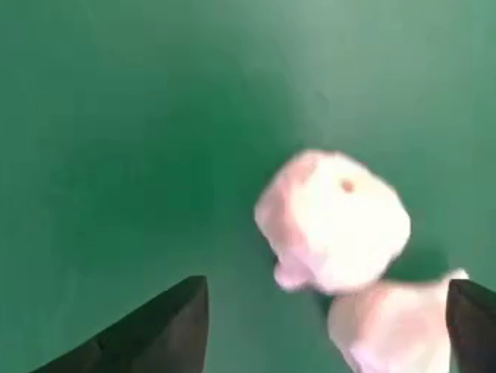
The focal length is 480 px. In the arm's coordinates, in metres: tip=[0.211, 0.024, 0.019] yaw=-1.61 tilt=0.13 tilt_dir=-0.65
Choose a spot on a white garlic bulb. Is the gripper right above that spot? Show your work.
White garlic bulb: at (332, 216)
Spot straight below the gripper: (329, 291)
Offset right in the image ≈ 0.000 m
Offset up in the image ≈ 0.019 m
Image right, in the arm's axes = (cos(yaw), sin(yaw)) = (cos(-1.61), sin(-1.61)) = (-0.039, -0.999)
Image up, in the arm's axes = (-sin(yaw), cos(yaw)) = (0.999, -0.039)
Move = offset right × image right + offset up × image up = 0.000 × (-0.039, -0.999) + 0.019 × (0.999, -0.039) = (0.019, -0.001) m
Goal = tip + move = (0.211, 0.024) + (0.019, -0.001) = (0.230, 0.023) m
Length of the move = √(0.019² + (-0.001)²) = 0.019 m
Lined up (within 0.02 m)? 0.019 < 0.02, so yes
